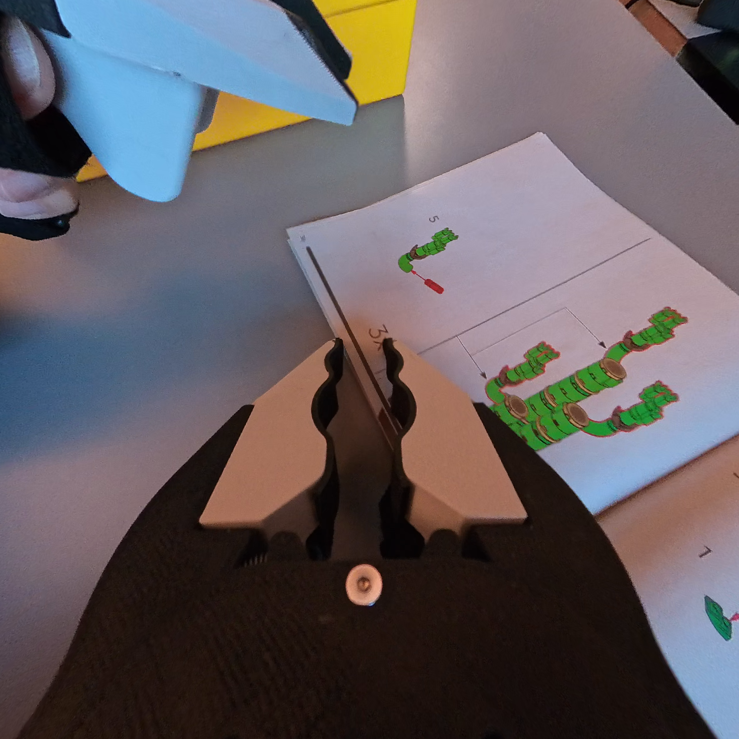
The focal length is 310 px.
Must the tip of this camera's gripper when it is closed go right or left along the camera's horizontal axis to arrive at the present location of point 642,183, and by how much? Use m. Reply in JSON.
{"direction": "right", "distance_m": 0.163}

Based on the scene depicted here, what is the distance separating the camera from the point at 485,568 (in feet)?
0.172

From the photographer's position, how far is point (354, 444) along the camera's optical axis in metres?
0.145

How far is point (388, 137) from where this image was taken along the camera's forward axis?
0.206m

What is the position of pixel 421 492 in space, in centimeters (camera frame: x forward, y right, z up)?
(6.9, 1.2, -2.7)

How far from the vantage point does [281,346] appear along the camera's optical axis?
0.532 feet

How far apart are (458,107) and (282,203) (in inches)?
5.48

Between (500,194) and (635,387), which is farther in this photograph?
(500,194)

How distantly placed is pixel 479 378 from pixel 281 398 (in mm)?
97

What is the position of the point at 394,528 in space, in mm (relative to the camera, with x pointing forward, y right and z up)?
(132, 11, -68)

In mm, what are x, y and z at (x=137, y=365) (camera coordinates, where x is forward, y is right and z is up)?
(163, -122, 2)

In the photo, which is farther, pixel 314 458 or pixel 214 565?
pixel 314 458

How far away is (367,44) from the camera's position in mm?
183

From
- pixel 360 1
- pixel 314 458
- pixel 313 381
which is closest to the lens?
pixel 314 458

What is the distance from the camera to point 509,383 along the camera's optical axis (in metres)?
0.148

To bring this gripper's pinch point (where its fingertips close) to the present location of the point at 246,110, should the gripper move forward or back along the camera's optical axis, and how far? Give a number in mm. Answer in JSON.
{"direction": "forward", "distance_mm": 42}

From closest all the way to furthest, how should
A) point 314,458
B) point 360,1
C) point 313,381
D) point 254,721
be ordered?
point 254,721 → point 314,458 → point 313,381 → point 360,1

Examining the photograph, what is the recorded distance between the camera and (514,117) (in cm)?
20.6

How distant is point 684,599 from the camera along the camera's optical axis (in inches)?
4.38

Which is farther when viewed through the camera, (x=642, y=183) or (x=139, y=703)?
(x=642, y=183)

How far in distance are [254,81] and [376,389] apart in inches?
4.54

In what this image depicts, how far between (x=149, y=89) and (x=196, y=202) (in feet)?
0.435

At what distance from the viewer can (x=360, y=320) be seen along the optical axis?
0.164 meters

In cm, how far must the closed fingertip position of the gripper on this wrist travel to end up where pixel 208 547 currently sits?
10.9

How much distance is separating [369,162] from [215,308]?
13.4 cm

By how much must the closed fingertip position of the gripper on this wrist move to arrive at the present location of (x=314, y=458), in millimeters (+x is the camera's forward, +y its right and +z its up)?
(-76, -12, -35)

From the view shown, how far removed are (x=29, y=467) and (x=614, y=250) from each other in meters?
0.318
